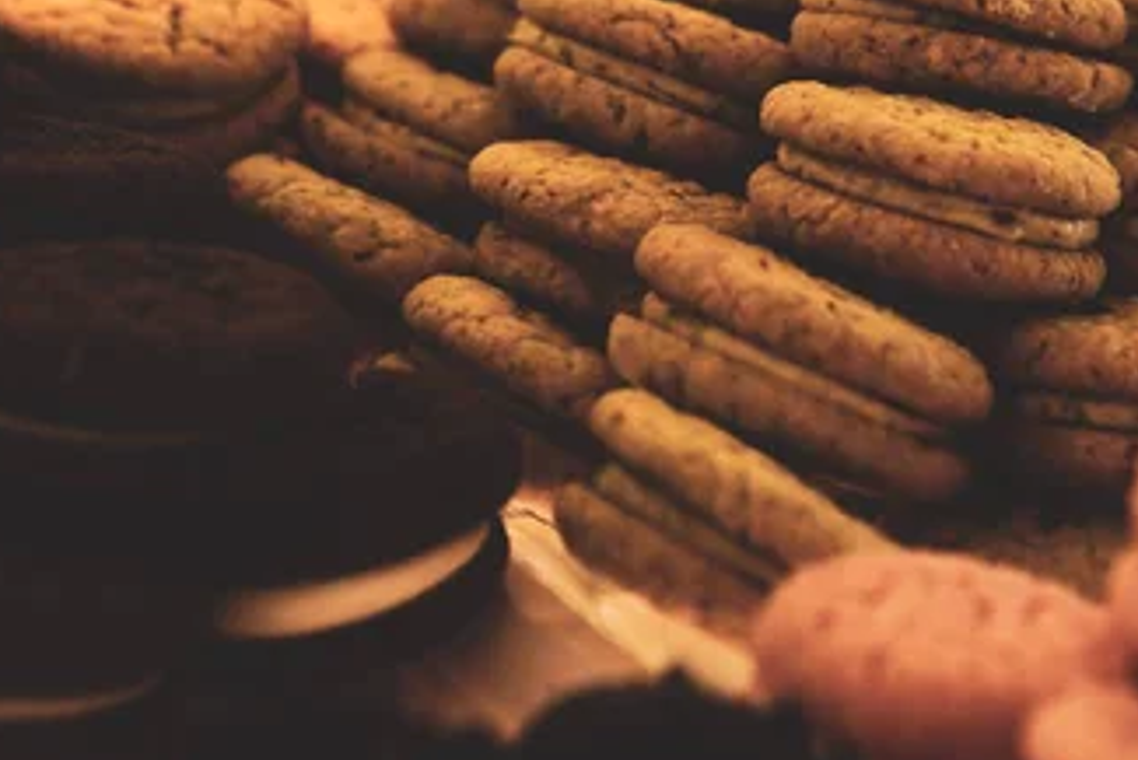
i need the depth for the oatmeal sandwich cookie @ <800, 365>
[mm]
About 543 mm.

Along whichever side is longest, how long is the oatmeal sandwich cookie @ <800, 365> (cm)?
About 6.4 cm.

